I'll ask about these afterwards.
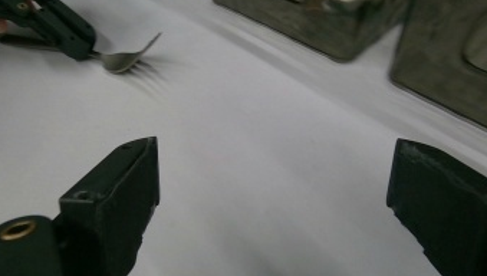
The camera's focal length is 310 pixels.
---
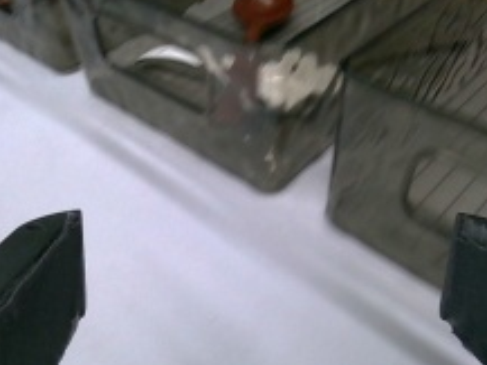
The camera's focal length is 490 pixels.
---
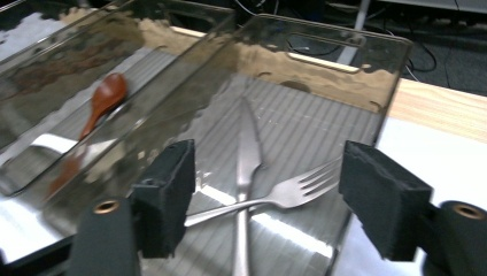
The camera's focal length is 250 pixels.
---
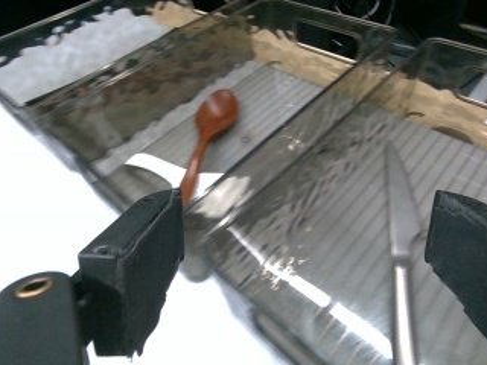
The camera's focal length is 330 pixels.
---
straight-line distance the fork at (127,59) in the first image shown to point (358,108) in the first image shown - 17cm
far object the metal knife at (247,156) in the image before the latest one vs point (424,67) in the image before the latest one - point (424,67) in the image before the latest one
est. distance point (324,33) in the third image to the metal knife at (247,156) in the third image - 14cm
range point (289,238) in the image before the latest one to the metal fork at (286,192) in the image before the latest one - 4cm
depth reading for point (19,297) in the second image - 6cm
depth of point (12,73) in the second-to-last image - 25cm
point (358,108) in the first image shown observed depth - 18cm
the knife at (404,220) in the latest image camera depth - 24cm
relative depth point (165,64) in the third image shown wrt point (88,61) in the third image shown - 5cm
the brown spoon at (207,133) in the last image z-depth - 31cm
